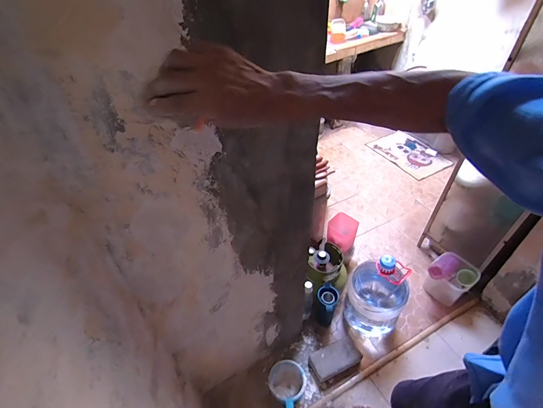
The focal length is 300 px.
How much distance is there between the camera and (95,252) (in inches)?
19.47

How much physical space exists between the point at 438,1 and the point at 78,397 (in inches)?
112.95

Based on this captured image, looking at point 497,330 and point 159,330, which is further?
point 497,330

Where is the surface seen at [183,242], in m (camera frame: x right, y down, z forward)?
(-0.191, 0.082, 0.637)

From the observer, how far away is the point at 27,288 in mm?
280

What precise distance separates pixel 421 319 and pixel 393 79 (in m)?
1.439

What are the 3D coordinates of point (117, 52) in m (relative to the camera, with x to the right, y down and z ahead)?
(-0.196, -0.192, 0.377)

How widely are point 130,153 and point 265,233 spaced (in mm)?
411

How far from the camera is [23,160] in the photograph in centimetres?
35.9

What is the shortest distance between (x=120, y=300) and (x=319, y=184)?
1.019m

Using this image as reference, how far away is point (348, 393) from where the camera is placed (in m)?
1.223

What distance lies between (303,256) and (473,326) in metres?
1.000

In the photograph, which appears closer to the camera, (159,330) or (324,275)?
(159,330)

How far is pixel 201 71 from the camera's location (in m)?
0.294

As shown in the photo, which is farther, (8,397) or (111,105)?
(111,105)

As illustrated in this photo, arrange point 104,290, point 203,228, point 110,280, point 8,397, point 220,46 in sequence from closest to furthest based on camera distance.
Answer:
point 8,397, point 220,46, point 104,290, point 110,280, point 203,228

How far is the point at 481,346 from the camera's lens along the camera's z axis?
1.348m

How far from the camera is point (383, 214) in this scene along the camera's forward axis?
190.9cm

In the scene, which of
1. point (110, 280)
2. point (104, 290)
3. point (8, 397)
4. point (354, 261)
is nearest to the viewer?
point (8, 397)

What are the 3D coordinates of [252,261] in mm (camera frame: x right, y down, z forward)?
(-52, 157, 813)

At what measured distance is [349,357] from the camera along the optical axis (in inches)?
49.91

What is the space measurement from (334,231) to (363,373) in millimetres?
633

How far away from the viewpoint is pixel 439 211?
1554 millimetres
